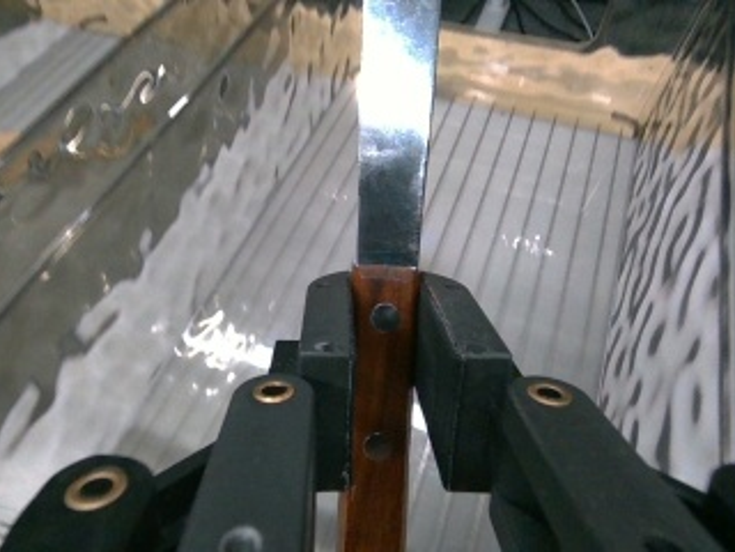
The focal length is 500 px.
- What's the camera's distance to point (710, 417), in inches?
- Approximately 4.2 in.
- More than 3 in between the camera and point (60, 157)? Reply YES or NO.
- YES
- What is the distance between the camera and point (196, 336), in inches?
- That's 7.5 in.
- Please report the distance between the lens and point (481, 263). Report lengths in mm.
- Estimated at 208 mm.
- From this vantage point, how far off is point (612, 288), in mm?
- 198 mm.
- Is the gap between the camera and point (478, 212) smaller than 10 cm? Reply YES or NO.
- NO
